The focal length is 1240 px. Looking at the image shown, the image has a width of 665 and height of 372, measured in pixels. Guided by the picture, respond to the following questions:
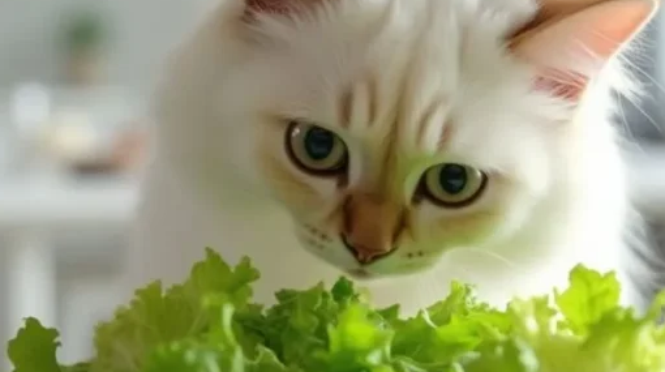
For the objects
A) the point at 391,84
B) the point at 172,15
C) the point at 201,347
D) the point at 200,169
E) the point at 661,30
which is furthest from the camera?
the point at 172,15

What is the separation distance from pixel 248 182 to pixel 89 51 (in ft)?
13.0

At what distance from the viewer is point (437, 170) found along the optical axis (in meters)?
0.79

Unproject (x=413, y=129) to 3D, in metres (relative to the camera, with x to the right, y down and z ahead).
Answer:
(0.05, -0.03, 0.77)

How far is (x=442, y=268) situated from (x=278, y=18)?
0.21 meters

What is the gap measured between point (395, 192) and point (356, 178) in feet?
0.09

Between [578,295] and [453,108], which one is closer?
[578,295]

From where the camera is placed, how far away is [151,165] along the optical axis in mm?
1135

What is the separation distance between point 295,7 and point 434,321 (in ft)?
1.07

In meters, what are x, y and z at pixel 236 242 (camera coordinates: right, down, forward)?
(-0.07, 0.04, 0.94)

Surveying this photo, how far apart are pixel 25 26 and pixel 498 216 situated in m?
4.25

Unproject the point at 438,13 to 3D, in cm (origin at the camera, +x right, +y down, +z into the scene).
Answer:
(7, -11, 83)

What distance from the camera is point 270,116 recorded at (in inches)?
33.5

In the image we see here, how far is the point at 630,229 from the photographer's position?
3.74 feet

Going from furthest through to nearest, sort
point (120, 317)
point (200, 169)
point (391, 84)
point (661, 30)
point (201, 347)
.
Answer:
1. point (661, 30)
2. point (200, 169)
3. point (391, 84)
4. point (120, 317)
5. point (201, 347)

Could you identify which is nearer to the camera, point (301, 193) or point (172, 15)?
point (301, 193)

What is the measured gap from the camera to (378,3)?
84 centimetres

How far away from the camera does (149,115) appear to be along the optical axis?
1.12 metres

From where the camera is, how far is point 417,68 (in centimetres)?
79

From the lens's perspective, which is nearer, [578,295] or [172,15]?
[578,295]

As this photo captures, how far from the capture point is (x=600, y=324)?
49cm

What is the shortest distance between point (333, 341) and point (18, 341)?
0.17m

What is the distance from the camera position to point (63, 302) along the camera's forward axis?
2.99m
